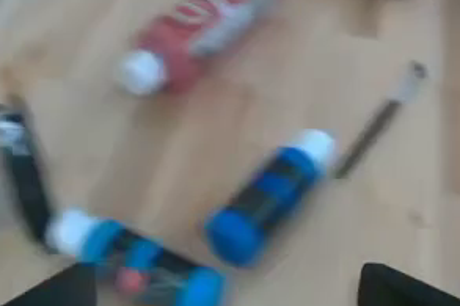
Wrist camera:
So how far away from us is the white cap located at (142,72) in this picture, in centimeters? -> ~35.7 cm.
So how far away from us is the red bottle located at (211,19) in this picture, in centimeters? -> ~37.6 cm.
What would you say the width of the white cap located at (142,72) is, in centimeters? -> ~3.2 cm.
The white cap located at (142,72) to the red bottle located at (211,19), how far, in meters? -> ~0.068 m.
